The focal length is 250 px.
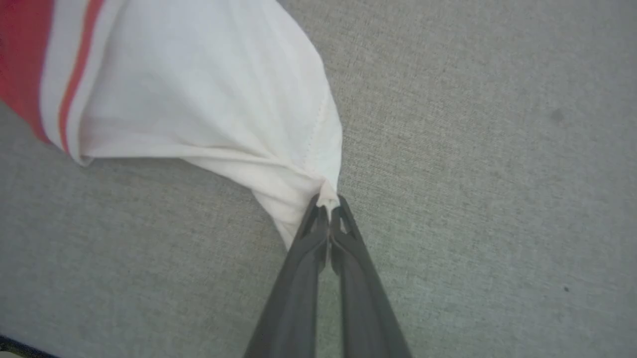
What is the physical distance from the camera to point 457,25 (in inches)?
5.85

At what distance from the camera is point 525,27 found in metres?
0.162

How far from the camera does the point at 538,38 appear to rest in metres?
0.161

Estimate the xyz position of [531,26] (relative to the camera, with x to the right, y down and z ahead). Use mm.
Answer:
(147, -106, 163)

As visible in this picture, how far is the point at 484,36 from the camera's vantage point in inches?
5.96

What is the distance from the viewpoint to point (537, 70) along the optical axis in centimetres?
15.2

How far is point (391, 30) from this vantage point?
139mm

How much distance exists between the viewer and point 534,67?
15.3 cm

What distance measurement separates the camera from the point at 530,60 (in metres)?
0.154

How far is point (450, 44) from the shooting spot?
14.6 centimetres
